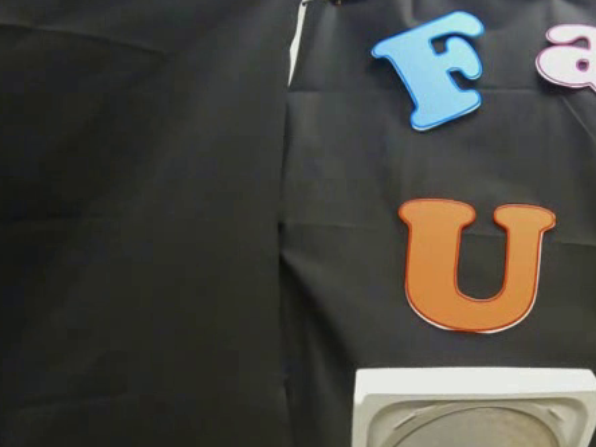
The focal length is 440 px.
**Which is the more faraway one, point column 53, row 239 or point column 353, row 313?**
Point column 353, row 313.

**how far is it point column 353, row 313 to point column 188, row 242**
37.4 centimetres.

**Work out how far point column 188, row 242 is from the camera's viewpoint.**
76.0 centimetres.

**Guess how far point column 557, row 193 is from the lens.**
72.8 centimetres.

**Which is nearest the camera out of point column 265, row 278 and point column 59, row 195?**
Point column 59, row 195.

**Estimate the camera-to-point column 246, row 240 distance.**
85.6 centimetres.

